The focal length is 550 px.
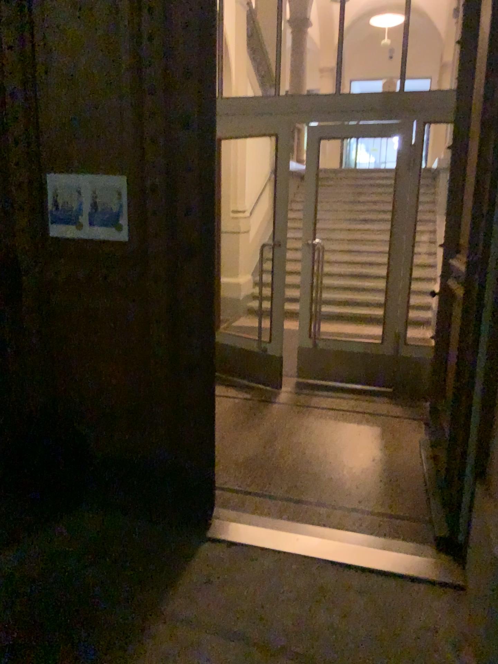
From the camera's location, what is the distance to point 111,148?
2.56 metres

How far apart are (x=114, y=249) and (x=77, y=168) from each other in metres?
0.41

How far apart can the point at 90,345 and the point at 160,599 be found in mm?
1238

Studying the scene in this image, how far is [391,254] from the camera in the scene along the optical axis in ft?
15.0

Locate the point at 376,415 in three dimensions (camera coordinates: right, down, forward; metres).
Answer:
(1.00, 0.70, 4.32)

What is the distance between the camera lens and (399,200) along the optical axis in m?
4.47

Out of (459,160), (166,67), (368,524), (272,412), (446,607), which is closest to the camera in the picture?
(446,607)

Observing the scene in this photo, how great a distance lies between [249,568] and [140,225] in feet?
5.33

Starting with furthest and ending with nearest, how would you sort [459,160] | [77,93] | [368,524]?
[459,160] > [368,524] > [77,93]

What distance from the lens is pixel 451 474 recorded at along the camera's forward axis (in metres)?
2.58

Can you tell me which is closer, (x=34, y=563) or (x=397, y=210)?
(x=34, y=563)

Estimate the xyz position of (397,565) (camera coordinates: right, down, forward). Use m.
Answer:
(0.66, 1.07, 2.46)

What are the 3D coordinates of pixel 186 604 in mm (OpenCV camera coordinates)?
(-246, 1125, 2229)

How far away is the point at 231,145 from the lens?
473 centimetres

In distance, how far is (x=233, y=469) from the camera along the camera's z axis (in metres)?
3.37

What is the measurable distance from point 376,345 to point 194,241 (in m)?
2.73

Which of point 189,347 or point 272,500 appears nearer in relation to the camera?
point 189,347

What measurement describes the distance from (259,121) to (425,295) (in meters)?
1.99

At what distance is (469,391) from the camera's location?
2.51m

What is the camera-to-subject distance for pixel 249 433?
391cm

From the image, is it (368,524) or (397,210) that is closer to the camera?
(368,524)

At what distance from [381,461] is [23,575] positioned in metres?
2.14

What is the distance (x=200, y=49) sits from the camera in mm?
2346
